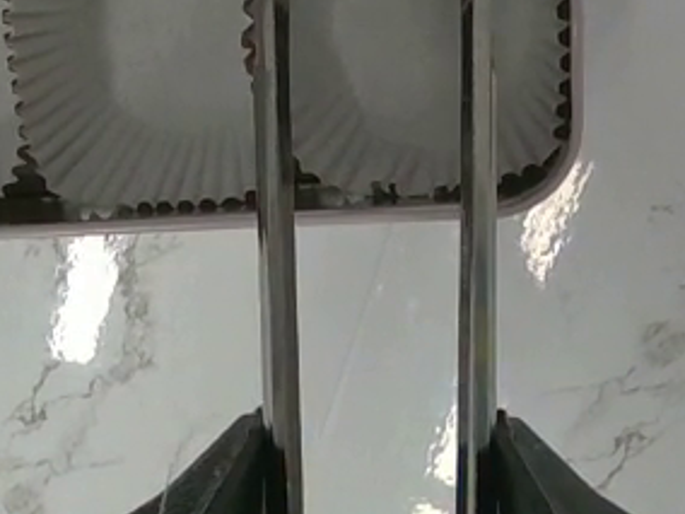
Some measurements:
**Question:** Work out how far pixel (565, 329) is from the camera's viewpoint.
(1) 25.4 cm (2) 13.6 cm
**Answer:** 1

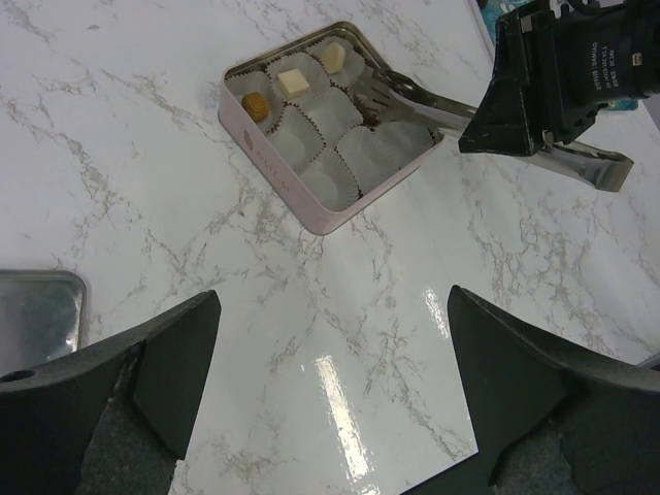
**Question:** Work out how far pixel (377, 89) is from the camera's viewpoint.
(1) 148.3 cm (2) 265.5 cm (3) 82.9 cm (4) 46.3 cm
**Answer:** 4

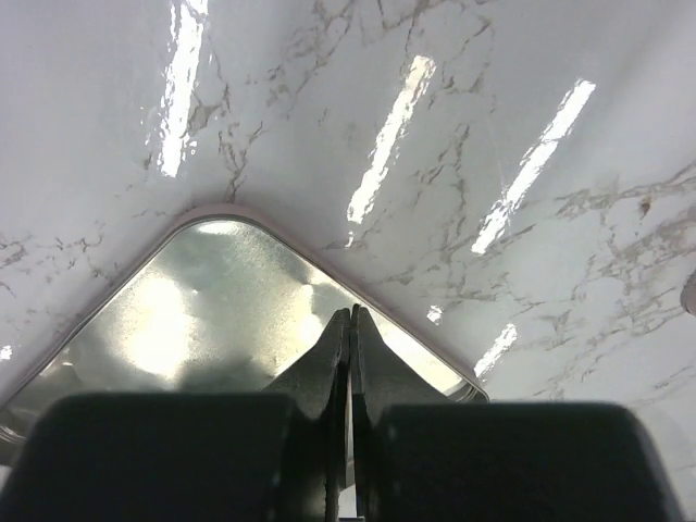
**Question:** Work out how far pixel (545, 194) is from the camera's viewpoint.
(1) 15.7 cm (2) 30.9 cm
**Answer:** 1

